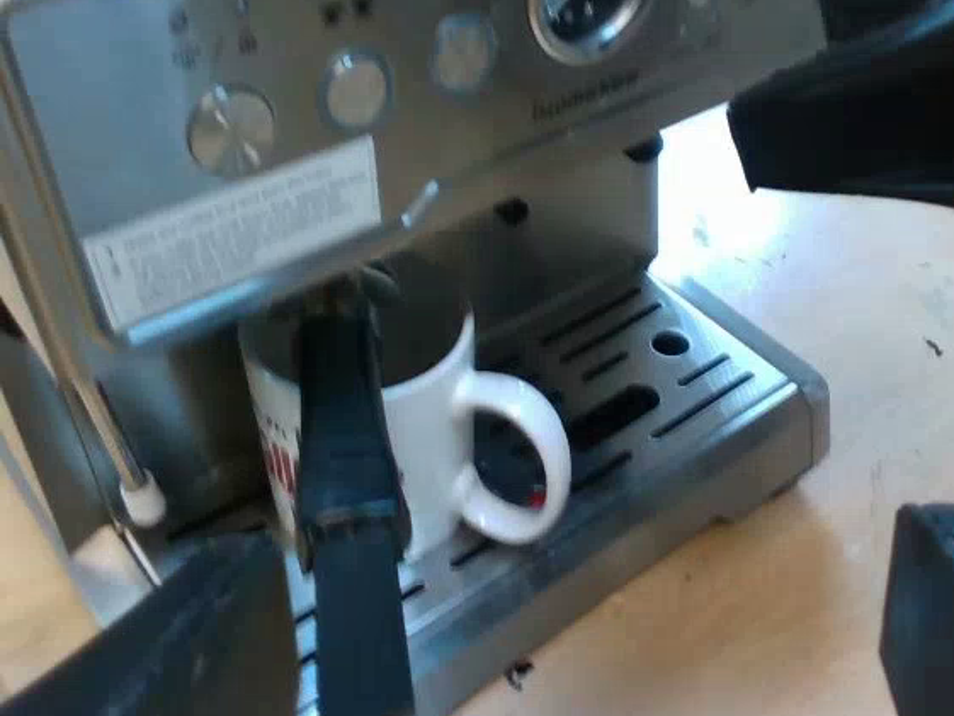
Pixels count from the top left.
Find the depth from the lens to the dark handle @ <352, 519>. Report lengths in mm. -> It's about 242 mm away.
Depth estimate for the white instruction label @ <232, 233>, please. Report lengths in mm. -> Approximately 231 mm.
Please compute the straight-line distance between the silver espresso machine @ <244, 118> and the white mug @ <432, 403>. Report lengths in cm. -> That's roughly 15.0 cm.
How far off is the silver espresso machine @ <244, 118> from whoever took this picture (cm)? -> Roughly 21.6 cm.
